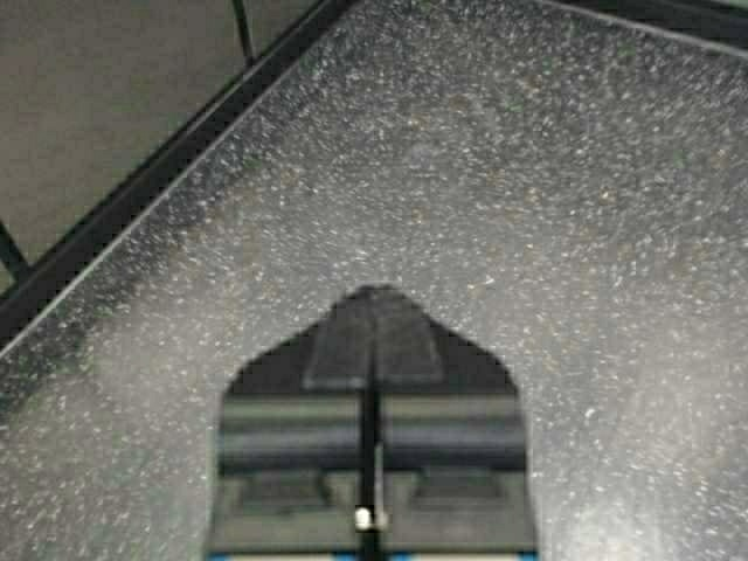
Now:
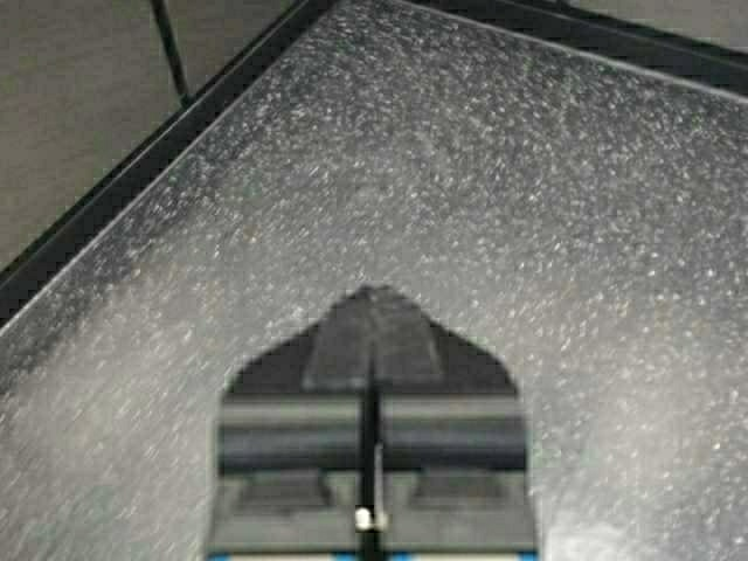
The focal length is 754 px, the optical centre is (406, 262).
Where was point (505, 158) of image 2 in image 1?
[552, 116]
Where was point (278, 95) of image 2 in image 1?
[332, 61]
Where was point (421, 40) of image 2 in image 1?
[467, 10]
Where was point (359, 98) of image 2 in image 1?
[409, 63]
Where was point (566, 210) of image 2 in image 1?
[613, 163]
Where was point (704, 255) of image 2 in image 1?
[746, 201]
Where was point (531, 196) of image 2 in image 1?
[578, 151]
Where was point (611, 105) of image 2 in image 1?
[652, 68]
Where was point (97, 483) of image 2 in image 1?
[181, 406]
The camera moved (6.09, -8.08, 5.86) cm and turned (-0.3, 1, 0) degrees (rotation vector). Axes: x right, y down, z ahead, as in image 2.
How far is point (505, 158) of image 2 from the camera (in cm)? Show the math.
Same point in image 1: (552, 116)
Lens distortion: small
Without the rotation = (552, 116) rotated by (0.3, -1, 0) degrees = (539, 112)
Parallax in y = 112 - 158 = -46 px
Pixels from centre = 112 - 262 = -150 px
Depth = (focal length · move down - pixels from centre · move ahead) / parallax = (754 · (-8.08) - (-150) · 5.86) / (-46) = (-6092.32 - (-879)) / (-46) = -5213.32 / (-46) = 113.3 cm
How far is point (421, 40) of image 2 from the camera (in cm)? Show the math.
Same point in image 1: (467, 10)
Lens distortion: small
Without the rotation = (467, 10) rotated by (0.3, -1, 0) degrees = (454, 6)
Parallax in y = 6 - 40 = -34 px
Pixels from centre = 6 - 262 = -256 px
Depth = (focal length · move down - pixels from centre · move ahead) / parallax = (754 · (-8.08) - (-256) · 5.86) / (-34) = (-6092.32 - (-1500.16)) / (-34) = -4592.16 / (-34) = 135.1 cm
